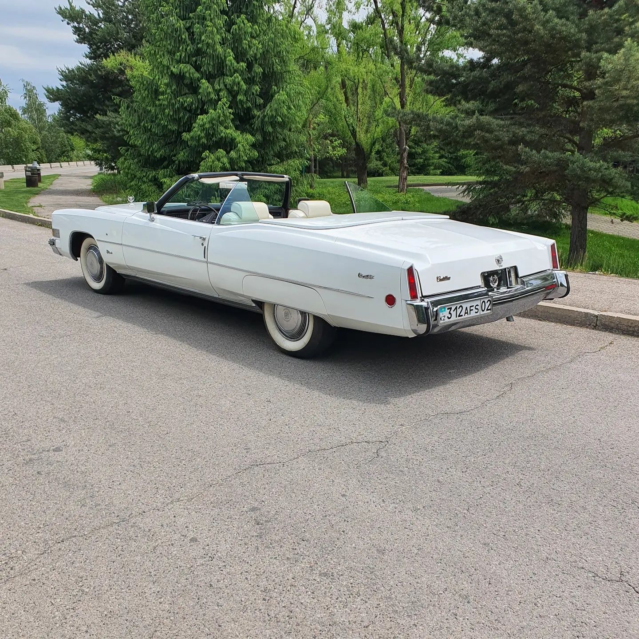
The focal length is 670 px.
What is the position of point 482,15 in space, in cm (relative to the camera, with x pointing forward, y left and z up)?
(1318, -321, 600)

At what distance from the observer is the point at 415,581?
2.59m

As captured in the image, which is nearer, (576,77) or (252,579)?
(252,579)

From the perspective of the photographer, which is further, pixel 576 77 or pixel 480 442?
pixel 576 77

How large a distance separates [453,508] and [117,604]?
153cm

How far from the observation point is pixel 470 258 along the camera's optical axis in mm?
4824

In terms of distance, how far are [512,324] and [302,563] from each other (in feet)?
14.5

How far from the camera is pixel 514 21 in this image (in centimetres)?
1297

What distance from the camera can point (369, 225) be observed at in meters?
5.49

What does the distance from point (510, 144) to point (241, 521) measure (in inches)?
480

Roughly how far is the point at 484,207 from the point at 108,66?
1525 cm

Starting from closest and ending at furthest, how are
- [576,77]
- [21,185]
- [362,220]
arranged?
[362,220] < [576,77] < [21,185]

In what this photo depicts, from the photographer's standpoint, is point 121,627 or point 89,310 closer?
point 121,627

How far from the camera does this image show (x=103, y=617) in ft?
7.82

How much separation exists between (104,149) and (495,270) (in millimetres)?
24780

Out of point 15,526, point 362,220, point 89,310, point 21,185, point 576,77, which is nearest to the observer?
point 15,526

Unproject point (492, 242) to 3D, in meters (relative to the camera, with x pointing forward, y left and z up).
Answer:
(5.17, -1.34, 0.59)

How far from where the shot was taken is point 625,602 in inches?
97.3

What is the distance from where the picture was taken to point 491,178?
1730 centimetres

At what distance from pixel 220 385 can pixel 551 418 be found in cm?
224

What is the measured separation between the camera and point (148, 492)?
10.7 ft

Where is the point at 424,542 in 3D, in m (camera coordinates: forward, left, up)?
(2.85, -0.45, -0.95)

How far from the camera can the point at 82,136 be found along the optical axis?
27.6m
